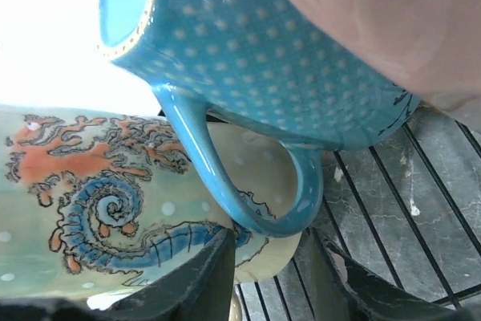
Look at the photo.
Q: Is the target, the dish rack @ (449,210), left or right of where the fingers are?
A: right
